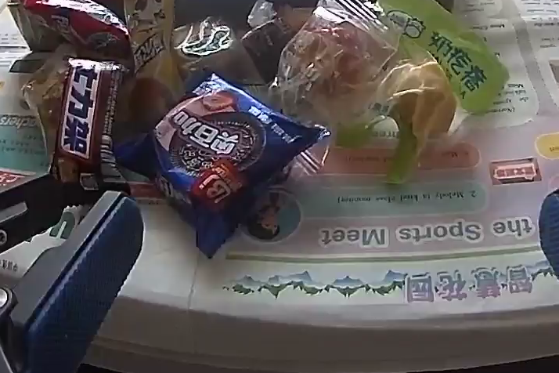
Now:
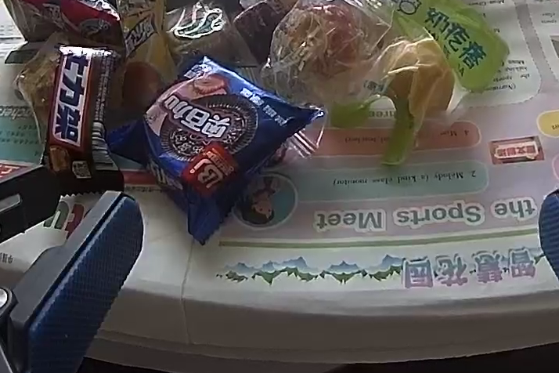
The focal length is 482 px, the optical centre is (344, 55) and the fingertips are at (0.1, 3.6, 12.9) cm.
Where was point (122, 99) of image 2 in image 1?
[130, 113]
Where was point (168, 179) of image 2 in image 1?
[176, 193]
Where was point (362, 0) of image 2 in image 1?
[369, 23]
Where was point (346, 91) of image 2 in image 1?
[351, 112]
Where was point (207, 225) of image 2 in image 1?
[214, 239]
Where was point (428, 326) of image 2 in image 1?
[429, 339]
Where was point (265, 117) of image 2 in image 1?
[272, 135]
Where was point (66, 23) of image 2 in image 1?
[73, 36]
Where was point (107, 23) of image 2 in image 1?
[116, 37]
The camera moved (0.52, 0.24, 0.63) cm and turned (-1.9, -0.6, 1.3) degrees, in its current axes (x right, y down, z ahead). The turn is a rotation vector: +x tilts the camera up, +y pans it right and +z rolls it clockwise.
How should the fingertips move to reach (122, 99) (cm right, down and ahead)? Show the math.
Same point in image 1: (130, 113)
Lens distortion: too large to triangulate
Estimated depth ≈ 22.3 cm
Right of the camera ≈ -11.1 cm
Down from the camera ≈ 2.2 cm
Offset = (right, down, depth) - fingertips = (-11.1, 2.2, 22.3) - (0.1, 3.6, 12.9) = (-11.2, -1.4, 9.4) cm
Between the fingers? no
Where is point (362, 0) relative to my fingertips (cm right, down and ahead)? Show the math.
Same point in image 1: (369, 23)
Lens distortion: small
Corrected for the turn = (369, 23) rotated by (1.9, 0.6, -1.3) degrees = (373, 6)
Shift in x = 373 - 362 = 11 px
Pixels from centre = 373 - 344 = 29 px
Depth = (focal length × move right - pixels from centre × move ahead) / shift = (482 × 0.52 - 29 × 0.63) / 11 = (250.64 - 18.27) / 11 = 232.37 / 11 = 21.1 cm
Right of the camera = (x - centre x) × depth / focal length = (362 - 344) × 21.1 / 482 = 0.8 cm
Down from the camera = (y - centre y) × depth / focal length = (0 - 55) × 21.1 / 482 = -2.4 cm
Offset = (right, down, depth) - fingertips = (0.8, -2.4, 21.1) - (0.1, 3.6, 12.9) = (0.7, -6.0, 8.2) cm
Between the fingers? no
